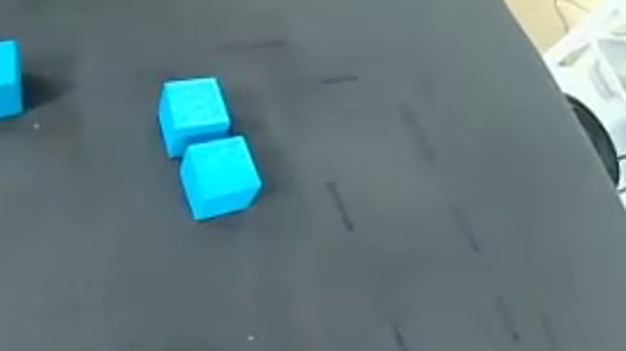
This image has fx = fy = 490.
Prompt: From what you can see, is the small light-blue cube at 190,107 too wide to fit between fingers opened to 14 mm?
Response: Yes

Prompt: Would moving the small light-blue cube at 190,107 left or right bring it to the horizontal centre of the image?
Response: Right

